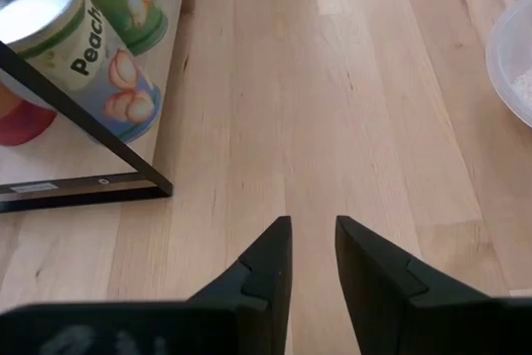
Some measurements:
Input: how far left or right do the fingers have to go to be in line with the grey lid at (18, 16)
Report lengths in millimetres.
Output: 156 millimetres left, more or less.
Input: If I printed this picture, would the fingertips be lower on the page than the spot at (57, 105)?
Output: Yes.
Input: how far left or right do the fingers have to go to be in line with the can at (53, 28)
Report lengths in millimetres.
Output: 133 millimetres left, more or less.
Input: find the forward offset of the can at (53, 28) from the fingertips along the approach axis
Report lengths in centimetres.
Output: That'd be 9.2 centimetres.
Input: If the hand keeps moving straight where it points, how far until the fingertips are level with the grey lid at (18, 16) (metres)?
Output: I'd say 0.099 metres.
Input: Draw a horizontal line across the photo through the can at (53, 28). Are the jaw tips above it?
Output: No.
